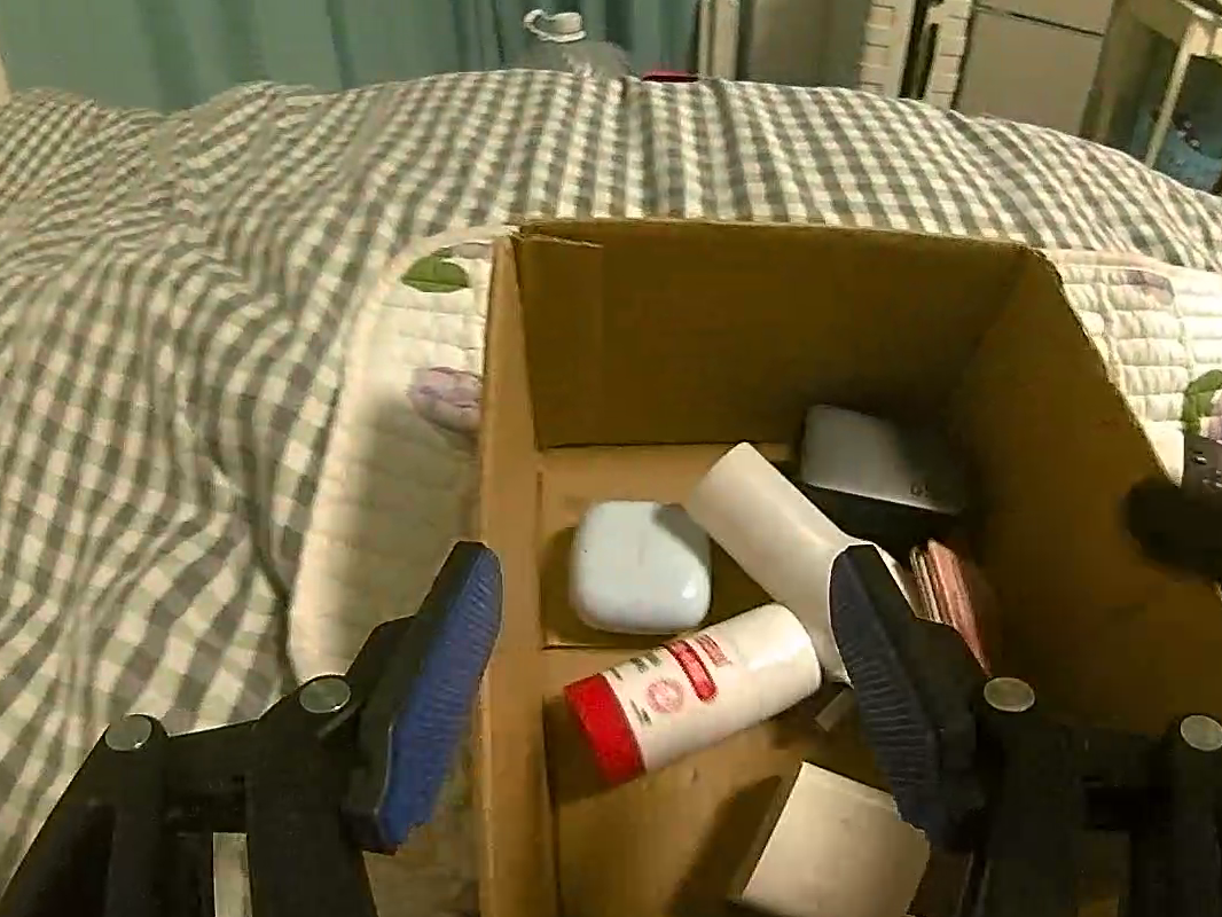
**Which is farther from the spot the photo was taken from, the bed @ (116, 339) or the square white charger?**
bed

**I'd like to know the width of the smooth pale-blue rounded case. (Unit: centimetres) Just the number.**
4.8

**Give the depth of the white tube relative to the camera. (Unit: centimetres) Just the number.**
22.4

**Where along the depth axis is the smooth pale-blue rounded case, counting from the camera? (Unit: centimetres) Just the number.**
23.3

**The red cap @ (608, 729) is how far from the white tube @ (768, 523)? (Unit: centimetres) Just the number.**
8.3

